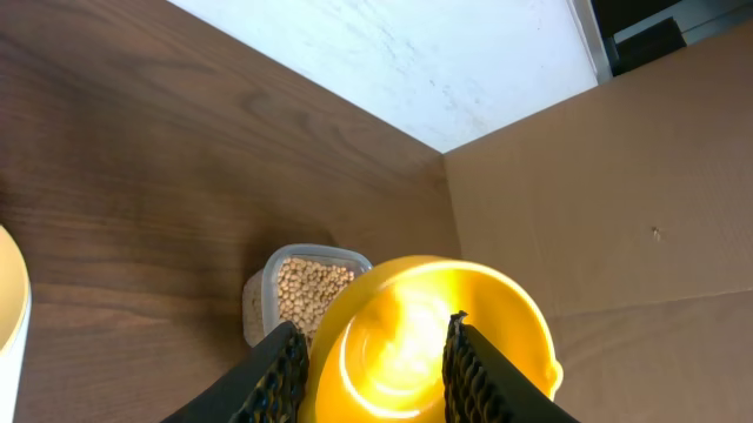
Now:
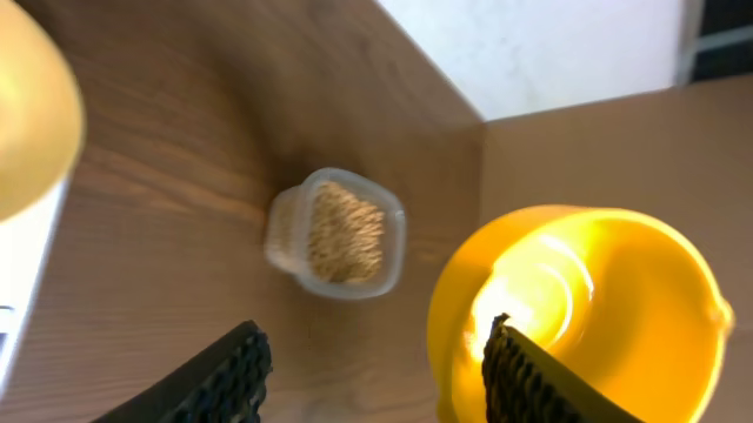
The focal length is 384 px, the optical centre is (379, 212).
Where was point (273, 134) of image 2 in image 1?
[231, 225]
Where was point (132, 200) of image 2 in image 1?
[100, 326]
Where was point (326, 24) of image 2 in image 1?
[262, 111]
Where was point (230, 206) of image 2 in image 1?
[201, 305]
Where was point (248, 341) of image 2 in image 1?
on the gripper
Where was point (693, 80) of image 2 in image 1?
[613, 75]
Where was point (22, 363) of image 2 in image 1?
out of view
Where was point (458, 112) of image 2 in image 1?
[412, 153]
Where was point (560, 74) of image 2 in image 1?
[494, 98]
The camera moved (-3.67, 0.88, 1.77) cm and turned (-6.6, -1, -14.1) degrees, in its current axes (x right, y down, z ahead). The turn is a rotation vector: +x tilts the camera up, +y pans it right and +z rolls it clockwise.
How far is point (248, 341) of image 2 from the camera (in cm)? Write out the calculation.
Match in image 1: it moves with the camera, so can't triangulate
Estimated depth ≈ 8.0 cm
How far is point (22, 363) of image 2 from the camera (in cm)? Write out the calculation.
Match in image 1: out of view, so can't triangulate
Estimated depth ≈ 23.2 cm
